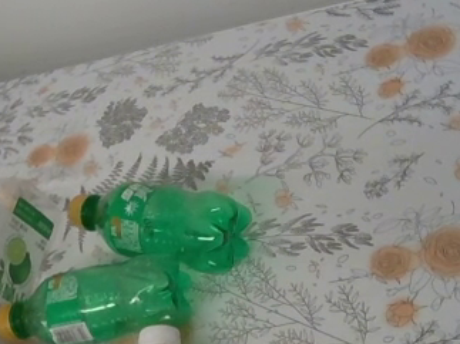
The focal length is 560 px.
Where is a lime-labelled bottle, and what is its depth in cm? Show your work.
Position in the image: (141, 219)
Endpoints: (155, 253), (164, 187)
Apparent span = √((164 − 155)² + (253 − 187)²) = 67 px
True span ≈ 5.2 cm
Depth = focal length × true span / apparent span = 560 × 5.2 / 67 = 43.5 cm
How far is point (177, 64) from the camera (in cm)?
58.3
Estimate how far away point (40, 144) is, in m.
0.60
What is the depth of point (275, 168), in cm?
47.6
